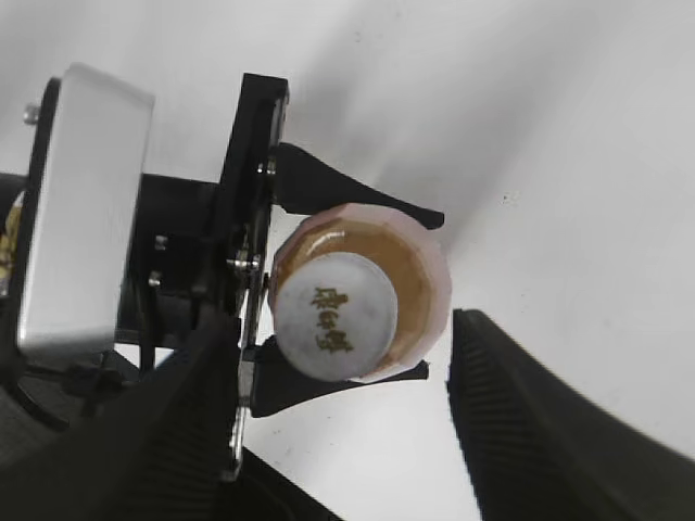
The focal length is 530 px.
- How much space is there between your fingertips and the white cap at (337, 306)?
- Roughly 0.5 in.
